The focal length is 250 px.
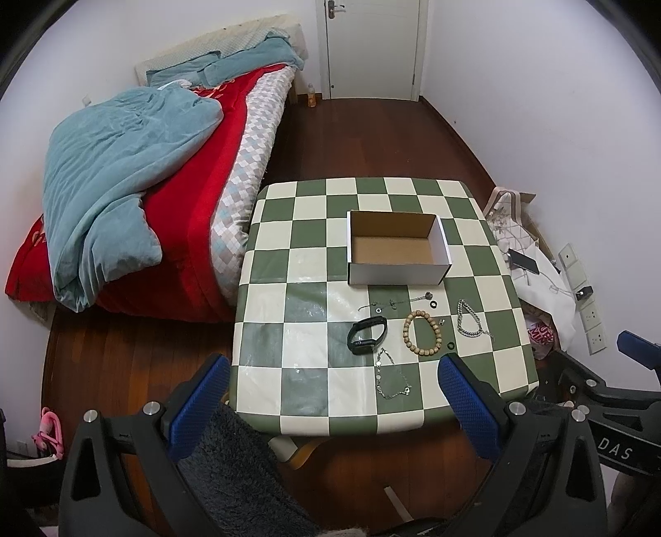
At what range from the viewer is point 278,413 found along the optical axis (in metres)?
0.361

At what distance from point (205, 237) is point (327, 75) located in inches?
86.11

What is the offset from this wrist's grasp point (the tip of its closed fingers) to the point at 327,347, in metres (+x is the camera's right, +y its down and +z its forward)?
(-0.008, 0.078, 0.286)

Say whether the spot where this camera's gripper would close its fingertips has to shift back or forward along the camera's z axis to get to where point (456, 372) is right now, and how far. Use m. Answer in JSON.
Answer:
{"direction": "back", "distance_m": 0.041}

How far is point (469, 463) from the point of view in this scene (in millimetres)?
607

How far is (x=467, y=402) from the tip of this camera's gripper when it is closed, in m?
0.074

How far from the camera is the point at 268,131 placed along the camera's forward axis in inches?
33.19

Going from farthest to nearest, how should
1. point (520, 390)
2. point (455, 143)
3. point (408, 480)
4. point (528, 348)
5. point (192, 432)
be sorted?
point (455, 143) → point (408, 480) → point (528, 348) → point (520, 390) → point (192, 432)

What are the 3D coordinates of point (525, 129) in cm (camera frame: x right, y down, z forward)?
(93.9, -73.3, 79.7)

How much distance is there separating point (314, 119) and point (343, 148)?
0.551m

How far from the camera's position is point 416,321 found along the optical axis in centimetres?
43.2

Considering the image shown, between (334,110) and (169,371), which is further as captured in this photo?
(334,110)

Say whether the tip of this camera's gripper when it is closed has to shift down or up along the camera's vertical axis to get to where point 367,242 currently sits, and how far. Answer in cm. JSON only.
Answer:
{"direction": "up", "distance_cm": 11.4}

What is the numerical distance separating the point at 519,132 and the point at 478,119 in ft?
1.423

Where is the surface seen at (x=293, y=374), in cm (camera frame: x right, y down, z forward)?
(-6.3, 15.4, 39.4)

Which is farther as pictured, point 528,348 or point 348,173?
point 348,173

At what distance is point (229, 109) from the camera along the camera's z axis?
85.9 cm

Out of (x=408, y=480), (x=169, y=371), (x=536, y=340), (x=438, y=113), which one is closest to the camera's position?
(x=408, y=480)

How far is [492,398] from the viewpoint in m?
0.070

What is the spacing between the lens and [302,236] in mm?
537

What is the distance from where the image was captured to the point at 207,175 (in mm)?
604

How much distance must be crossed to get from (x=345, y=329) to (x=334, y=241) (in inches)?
7.62

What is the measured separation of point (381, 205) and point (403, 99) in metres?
2.241

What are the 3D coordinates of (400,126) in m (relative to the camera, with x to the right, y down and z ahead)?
(0.530, -1.202, 1.664)

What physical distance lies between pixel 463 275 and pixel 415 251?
11.4cm

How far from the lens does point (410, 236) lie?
1.718 ft
